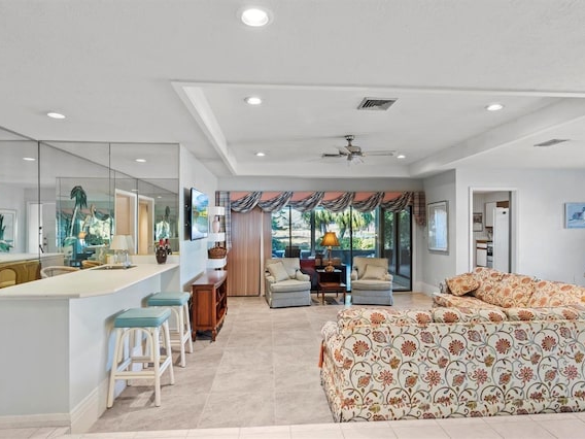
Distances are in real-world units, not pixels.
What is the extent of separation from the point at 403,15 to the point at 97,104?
2431 mm

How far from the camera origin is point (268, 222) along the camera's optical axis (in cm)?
752

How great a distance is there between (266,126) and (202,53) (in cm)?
223

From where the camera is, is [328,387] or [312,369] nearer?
[328,387]

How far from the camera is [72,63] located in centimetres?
220

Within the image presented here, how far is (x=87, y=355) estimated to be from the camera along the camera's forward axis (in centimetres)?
263

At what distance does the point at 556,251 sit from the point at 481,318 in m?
5.21

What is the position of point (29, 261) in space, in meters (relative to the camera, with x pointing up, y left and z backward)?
(-0.48, 3.00, -4.14)

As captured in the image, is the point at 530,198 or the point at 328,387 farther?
the point at 530,198

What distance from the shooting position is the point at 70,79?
8.05ft

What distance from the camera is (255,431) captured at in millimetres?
2336

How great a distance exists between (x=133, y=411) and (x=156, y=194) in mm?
2419

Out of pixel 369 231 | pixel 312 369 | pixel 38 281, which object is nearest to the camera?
pixel 38 281

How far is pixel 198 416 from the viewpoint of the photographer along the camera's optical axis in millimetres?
2711

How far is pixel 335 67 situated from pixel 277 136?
258cm

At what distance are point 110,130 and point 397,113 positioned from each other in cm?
296

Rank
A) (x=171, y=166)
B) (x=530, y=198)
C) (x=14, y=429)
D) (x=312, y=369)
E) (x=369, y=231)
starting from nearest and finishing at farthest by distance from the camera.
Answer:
(x=14, y=429) < (x=312, y=369) < (x=171, y=166) < (x=530, y=198) < (x=369, y=231)

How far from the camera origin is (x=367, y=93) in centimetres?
271

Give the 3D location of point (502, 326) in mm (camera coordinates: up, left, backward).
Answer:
(-740, -1453, -2576)

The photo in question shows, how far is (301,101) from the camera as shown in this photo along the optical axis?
11.3 feet

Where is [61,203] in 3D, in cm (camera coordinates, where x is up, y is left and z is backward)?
(19, 273, -429)

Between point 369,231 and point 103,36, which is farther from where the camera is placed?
point 369,231

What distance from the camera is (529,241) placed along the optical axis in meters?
6.52
